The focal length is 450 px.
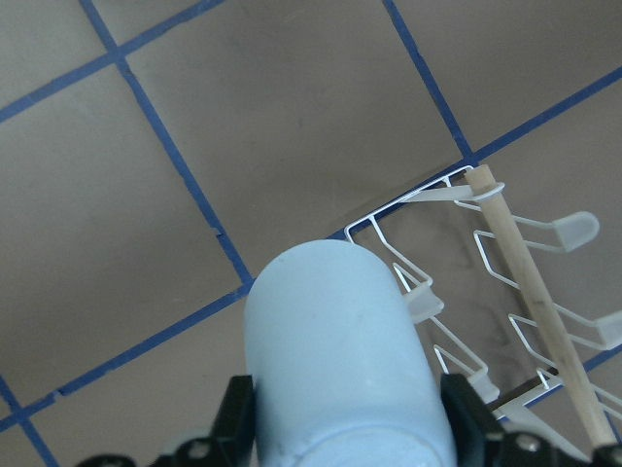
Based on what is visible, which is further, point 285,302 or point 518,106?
point 518,106

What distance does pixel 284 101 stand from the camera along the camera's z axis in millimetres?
410

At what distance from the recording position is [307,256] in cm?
17.2

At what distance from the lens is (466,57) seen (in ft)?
1.377

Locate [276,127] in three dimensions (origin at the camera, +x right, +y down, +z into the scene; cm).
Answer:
(-3.7, -9.4, 41.0)

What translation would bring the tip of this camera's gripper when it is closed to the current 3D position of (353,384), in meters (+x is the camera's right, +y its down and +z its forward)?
(0.000, -0.017, -0.033)

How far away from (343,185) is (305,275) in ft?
0.857

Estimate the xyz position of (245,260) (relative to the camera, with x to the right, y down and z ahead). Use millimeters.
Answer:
(-65, 27, 413)

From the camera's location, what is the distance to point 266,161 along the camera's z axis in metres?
0.411

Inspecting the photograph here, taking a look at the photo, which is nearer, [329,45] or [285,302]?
[285,302]

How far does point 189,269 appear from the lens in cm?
40.9

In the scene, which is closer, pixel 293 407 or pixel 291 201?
pixel 293 407

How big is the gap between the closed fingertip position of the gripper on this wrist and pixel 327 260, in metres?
0.050

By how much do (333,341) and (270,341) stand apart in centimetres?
2.4

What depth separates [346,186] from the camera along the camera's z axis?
1.367 feet

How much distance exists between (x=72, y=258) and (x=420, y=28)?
37.9cm

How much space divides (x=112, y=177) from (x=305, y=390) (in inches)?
13.37

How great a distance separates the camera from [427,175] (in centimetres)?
42.2

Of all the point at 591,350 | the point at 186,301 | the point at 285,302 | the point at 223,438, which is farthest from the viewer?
the point at 591,350

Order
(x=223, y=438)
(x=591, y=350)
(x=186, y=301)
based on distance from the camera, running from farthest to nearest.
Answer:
(x=591, y=350) → (x=186, y=301) → (x=223, y=438)

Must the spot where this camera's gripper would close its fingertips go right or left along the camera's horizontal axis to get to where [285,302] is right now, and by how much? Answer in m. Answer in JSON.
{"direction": "left", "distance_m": 0.022}

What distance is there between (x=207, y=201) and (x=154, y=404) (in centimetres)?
19.2

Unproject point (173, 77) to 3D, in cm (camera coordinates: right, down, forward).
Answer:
(-12.8, -13.7, 40.2)

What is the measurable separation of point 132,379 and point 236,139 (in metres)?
0.239

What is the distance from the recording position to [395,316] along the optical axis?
0.508ft

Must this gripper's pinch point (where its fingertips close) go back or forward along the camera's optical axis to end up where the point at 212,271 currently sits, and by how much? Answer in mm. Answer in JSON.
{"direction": "forward", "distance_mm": 251}

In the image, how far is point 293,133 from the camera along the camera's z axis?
41.1cm
